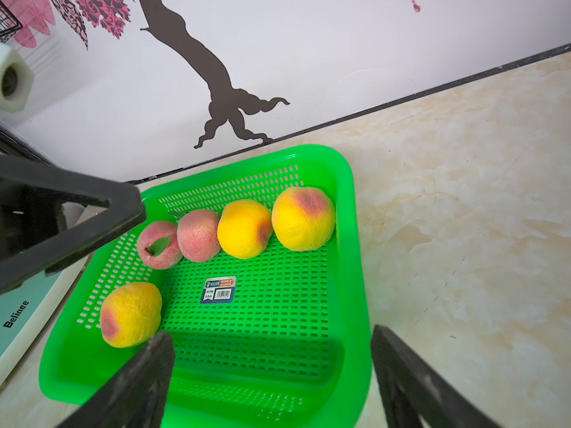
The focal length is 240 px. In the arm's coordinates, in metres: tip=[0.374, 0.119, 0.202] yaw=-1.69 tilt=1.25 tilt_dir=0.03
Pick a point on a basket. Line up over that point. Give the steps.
Basket: at (273, 363)
Spot straight below the gripper: (331, 384)
Gap right in the picture ≈ -0.083 m
Gap up in the picture ≈ 0.035 m
Picture right, in the arm's axes = (cos(yaw), sin(yaw)) = (cos(-1.69), sin(-1.69)) = (-0.119, -0.993)
Picture up, in the arm's axes = (-sin(yaw), cos(yaw)) = (0.993, -0.119)
Move = gap right × picture right + gap up × picture up = -0.083 × (-0.119, -0.993) + 0.035 × (0.993, -0.119) = (0.045, 0.078) m
New position = tip + move = (0.374, 0.119) + (0.045, 0.078) = (0.419, 0.197) m
Length of the move = √(0.045² + 0.078²) = 0.090 m
Lined up before moving (within 0.02 m)? 0.090 ≥ 0.02, so no
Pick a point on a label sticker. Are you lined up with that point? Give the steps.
Label sticker: at (218, 290)
Spot straight below the gripper: (331, 384)
Gap right in the picture ≈ -0.164 m
Gap up in the picture ≈ 0.125 m
Picture right, in the arm's axes = (cos(yaw), sin(yaw)) = (cos(-1.69), sin(-1.69)) = (-0.119, -0.993)
Picture up, in the arm's axes = (-sin(yaw), cos(yaw)) = (0.993, -0.119)
Move = gap right × picture right + gap up × picture up = -0.164 × (-0.119, -0.993) + 0.125 × (0.993, -0.119) = (0.144, 0.148) m
New position = tip + move = (0.374, 0.119) + (0.144, 0.148) = (0.518, 0.267) m
Length of the move = √(0.144² + 0.148²) = 0.206 m
Lined up (within 0.02 m)? 0.206 ≥ 0.02, so no
